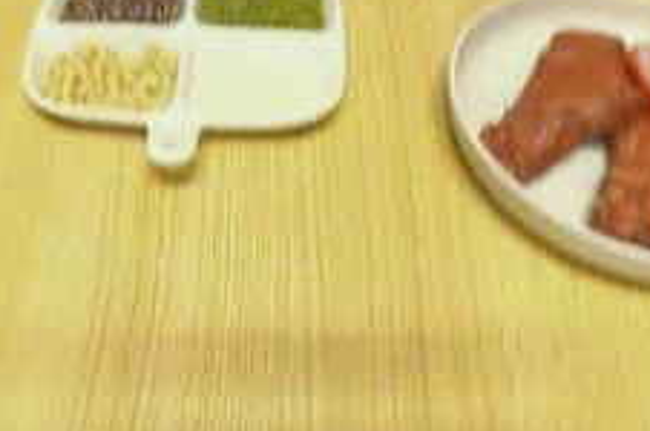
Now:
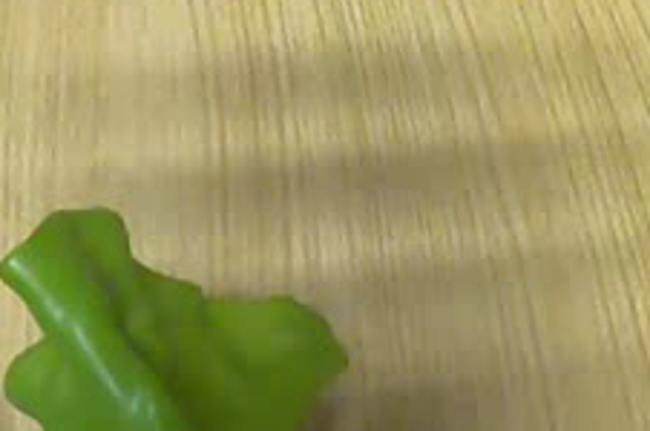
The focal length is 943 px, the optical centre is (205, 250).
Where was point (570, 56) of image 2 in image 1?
[396, 304]
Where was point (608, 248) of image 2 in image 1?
out of view
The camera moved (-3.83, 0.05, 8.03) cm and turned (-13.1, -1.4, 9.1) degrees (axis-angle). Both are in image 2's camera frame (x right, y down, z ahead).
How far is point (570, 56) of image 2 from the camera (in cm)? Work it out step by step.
Same point in image 1: (396, 304)
Lens distortion: too large to triangulate
Depth ≈ 29.2 cm
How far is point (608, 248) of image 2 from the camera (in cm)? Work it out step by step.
Same point in image 1: out of view, so can't triangulate
Depth ≈ 25.9 cm
